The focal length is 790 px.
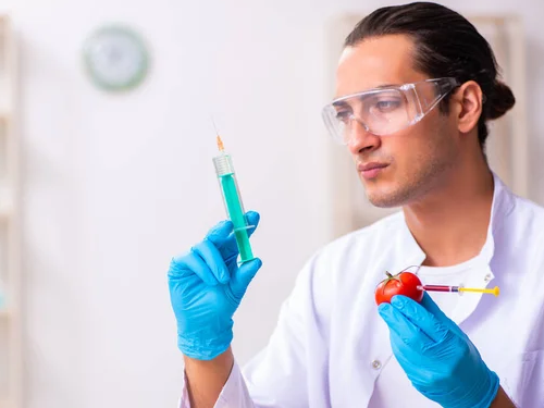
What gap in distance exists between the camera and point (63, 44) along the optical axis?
11.8ft

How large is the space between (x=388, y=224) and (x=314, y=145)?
186 cm

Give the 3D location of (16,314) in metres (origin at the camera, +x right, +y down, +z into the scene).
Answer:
(-1.07, 0.47, 3.28)

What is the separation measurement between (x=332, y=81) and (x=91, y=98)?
110 centimetres

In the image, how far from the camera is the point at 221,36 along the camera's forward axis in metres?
3.66

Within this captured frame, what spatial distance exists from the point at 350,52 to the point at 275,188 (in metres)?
1.97

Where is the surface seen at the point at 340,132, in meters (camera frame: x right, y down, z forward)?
(0.15, -0.16, 1.78)

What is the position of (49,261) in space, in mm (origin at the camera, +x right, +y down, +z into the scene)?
(-1016, 263, 3570)

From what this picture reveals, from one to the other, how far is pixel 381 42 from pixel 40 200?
2.30 m

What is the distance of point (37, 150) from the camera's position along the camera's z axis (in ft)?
11.7

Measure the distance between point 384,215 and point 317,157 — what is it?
18.1 inches

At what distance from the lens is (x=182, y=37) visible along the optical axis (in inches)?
143

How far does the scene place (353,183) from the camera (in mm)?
3464

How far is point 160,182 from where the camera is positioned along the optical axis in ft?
11.9

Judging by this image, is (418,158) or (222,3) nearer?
(418,158)

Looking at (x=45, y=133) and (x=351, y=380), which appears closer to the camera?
(x=351, y=380)

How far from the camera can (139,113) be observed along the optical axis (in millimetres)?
3625

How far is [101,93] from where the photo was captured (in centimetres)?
361

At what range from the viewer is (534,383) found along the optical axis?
1.53 meters

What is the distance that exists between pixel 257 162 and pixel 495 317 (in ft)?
7.15

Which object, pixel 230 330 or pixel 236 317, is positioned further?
pixel 236 317
